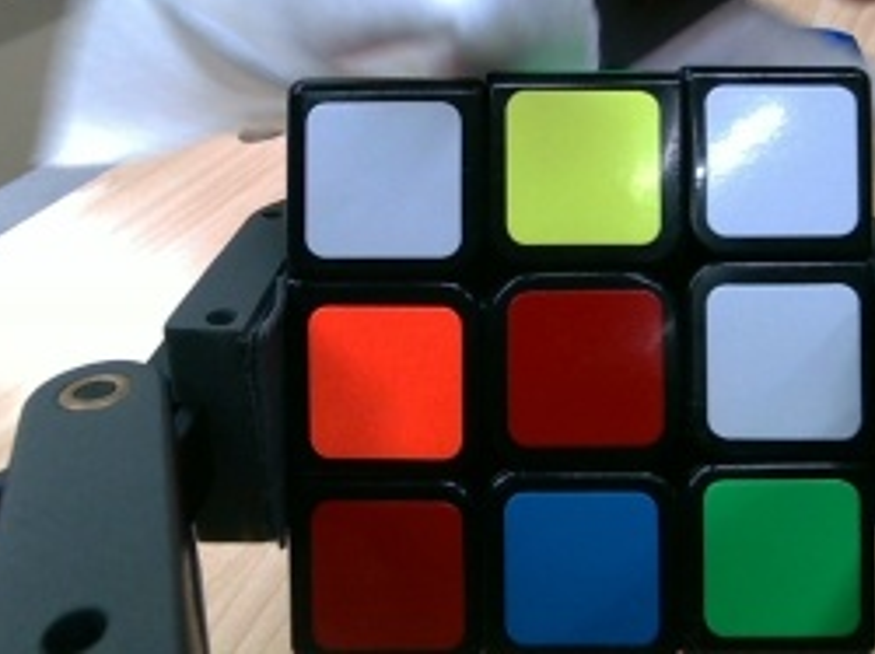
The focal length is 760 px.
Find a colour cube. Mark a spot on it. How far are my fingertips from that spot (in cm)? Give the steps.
Where the fingertips would meet: at (542, 247), depth ≈ 11.2 cm
Colour cube: at (582, 354), depth ≈ 8.0 cm
Ahead = object depth - fingertip depth = 8.0 - 11.2 = -3.2 cm
Right of the fingertips ≈ 0.1 cm
Down from the fingertips ≈ 1.1 cm
Distance = sqrt(ahead^2 + right^2 + down^2) = sqrt((-3.2)^2 + 0.1^2 + 1.1^2) = 3.4 cm
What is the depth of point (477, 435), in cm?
8.0
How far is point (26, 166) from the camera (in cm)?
147.7
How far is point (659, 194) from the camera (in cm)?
8.0
